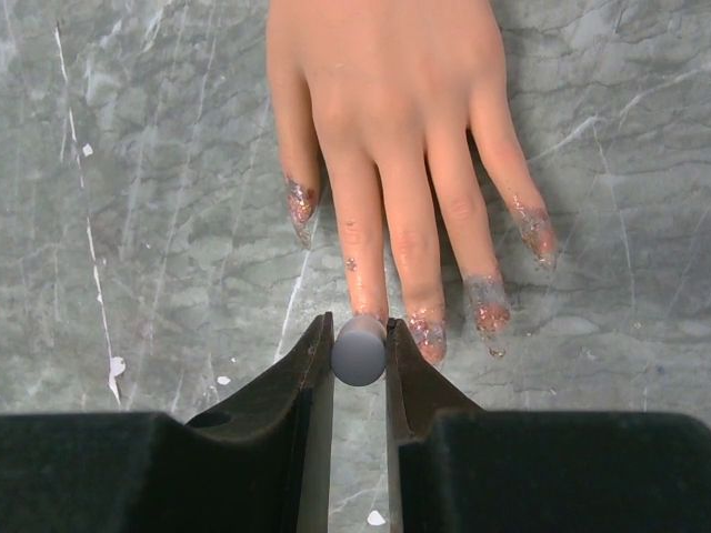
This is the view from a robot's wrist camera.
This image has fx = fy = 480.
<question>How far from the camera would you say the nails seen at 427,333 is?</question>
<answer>184 millimetres</answer>
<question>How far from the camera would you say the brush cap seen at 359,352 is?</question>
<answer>131 millimetres</answer>
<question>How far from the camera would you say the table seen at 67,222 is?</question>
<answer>284 millimetres</answer>
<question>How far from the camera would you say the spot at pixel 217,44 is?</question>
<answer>215 millimetres</answer>
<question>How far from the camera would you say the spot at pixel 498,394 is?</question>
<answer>200 millimetres</answer>
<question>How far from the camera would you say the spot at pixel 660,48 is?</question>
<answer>148 millimetres</answer>
